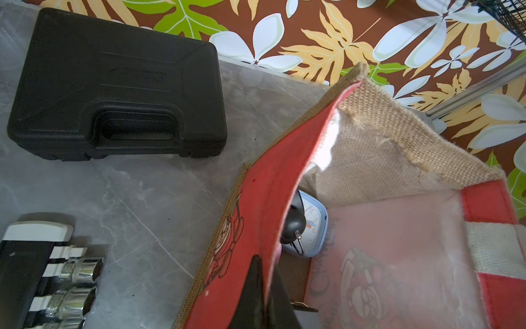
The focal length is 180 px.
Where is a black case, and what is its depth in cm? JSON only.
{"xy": [119, 90], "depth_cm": 23.8}
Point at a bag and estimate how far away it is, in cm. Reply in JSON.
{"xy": [419, 262], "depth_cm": 19.5}
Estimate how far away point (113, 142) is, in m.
0.238
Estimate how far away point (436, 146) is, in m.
0.141
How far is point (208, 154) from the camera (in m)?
0.304
